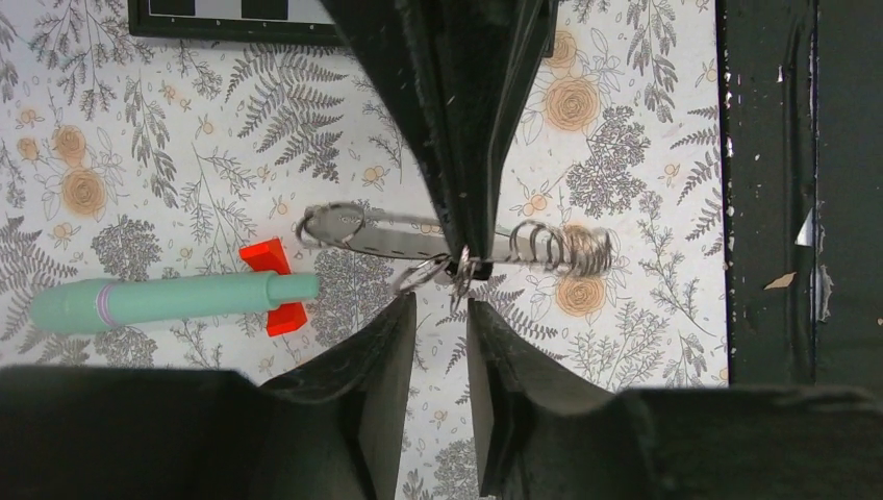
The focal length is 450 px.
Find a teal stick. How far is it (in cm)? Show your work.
Pixel: (167, 302)
Opposite edges: (29, 312), (319, 285)
Apparent size = sqrt((319 - 29)**2 + (312 - 285)**2) = 291 px
True size ~ 24.0 cm
Distance = focal length * true size / apparent size = 450 * 24.0 / 291 = 37.1 cm
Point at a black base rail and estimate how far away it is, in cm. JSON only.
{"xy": [791, 188], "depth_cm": 33.6}
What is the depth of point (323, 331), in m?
0.384
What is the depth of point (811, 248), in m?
0.342
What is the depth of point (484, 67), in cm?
9.6
